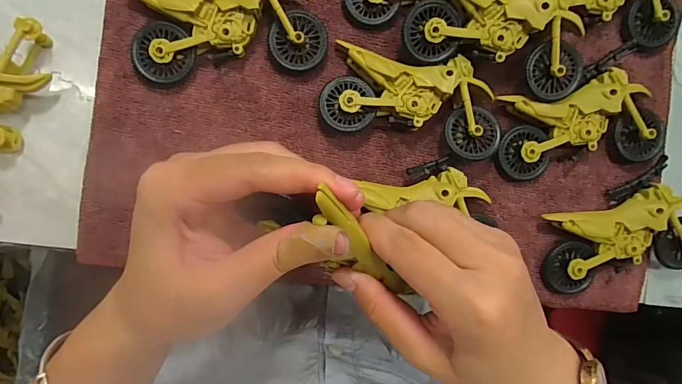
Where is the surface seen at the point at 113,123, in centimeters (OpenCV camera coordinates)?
(-14.2, -4.3, 25.2)

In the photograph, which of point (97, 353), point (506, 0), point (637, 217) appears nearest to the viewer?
point (97, 353)

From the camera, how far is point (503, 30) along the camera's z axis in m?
0.251

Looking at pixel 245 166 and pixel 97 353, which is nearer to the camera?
pixel 245 166

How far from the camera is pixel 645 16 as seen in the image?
0.919 feet

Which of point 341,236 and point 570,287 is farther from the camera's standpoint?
point 570,287

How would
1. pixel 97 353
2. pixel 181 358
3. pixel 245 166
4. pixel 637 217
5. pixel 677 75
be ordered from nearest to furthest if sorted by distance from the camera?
pixel 245 166 → pixel 97 353 → pixel 637 217 → pixel 677 75 → pixel 181 358

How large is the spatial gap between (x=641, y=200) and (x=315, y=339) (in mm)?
261

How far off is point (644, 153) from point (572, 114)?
0.063 metres

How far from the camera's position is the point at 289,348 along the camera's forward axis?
1.029 ft

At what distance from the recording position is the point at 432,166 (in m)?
0.268

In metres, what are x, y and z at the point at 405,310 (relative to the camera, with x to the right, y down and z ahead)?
(0.030, 0.056, 0.191)

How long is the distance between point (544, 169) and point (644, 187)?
0.245 ft

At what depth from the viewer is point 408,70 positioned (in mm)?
260

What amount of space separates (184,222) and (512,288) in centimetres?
13.6

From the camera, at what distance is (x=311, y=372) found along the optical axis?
29.4 centimetres

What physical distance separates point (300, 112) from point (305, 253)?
0.134m

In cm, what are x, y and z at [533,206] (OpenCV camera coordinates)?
(13.7, 1.0, 28.8)

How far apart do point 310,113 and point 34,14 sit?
18.3 cm

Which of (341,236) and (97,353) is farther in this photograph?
(97,353)

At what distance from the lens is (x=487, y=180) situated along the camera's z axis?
0.927ft

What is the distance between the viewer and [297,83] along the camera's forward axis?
0.267 m

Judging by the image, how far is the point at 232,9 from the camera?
243mm
